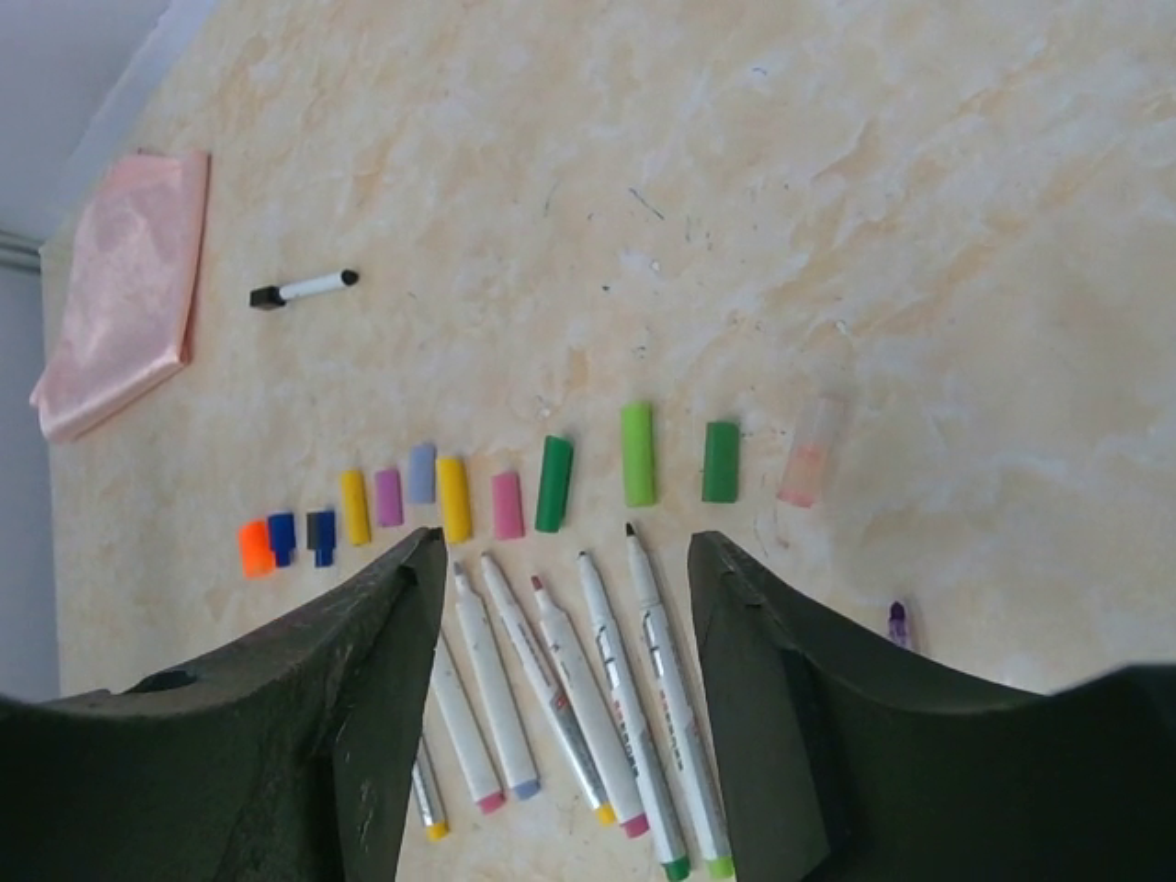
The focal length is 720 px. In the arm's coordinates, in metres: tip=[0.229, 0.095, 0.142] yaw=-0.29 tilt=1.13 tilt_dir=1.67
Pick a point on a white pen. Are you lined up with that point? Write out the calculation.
White pen: at (691, 763)
Spot straight below the gripper: (810, 542)
Offset right in the image ~ -0.045 m
Offset up in the image ~ -0.082 m
Image right, in the arm's axes = (cos(yaw), sin(yaw)) = (cos(-0.29), sin(-0.29)) = (0.958, -0.286)
Image up, in the arm's axes = (-sin(yaw), cos(yaw)) = (0.286, 0.958)
Move = offset right * image right + offset up * image up = -0.045 * (0.958, -0.286) + (-0.082) * (0.286, 0.958) = (-0.067, -0.066) m
Goal = tip + move = (0.229, 0.095) + (-0.067, -0.066) = (0.162, 0.029) m
Distance to move = sqrt((-0.067)**2 + (-0.066)**2) = 0.094 m
Lined up (within 0.02 m)? 0.094 >= 0.02, so no
